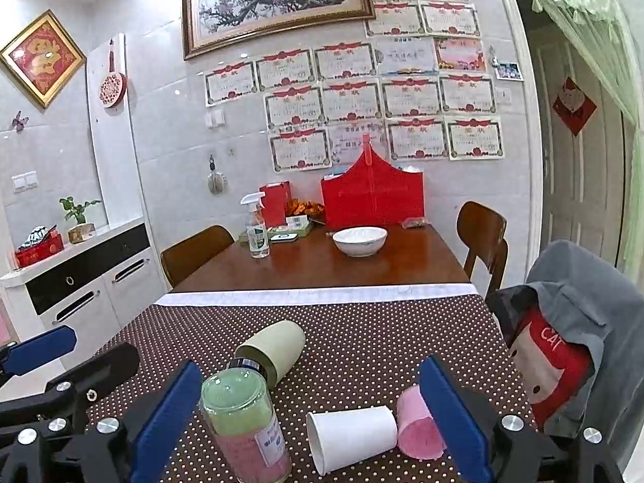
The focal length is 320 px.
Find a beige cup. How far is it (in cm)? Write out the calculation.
Location: (275, 348)
Edge pixels: (258, 332), (292, 365)
Size in the image = √((292 − 258)² + (365 − 332)²) = 47 px
Real size ≈ 7.0 cm
Distance = focal length × real size ÷ size in the image = 320 × 7.0 ÷ 47 = 47.7 cm
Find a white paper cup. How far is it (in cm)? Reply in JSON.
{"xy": [343, 438], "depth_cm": 28.0}
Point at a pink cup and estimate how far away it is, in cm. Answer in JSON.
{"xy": [420, 438], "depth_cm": 28.9}
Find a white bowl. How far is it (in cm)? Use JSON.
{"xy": [358, 242], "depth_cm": 88.0}
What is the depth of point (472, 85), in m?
1.091
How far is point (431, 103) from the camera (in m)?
1.172
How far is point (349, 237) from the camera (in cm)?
98.2
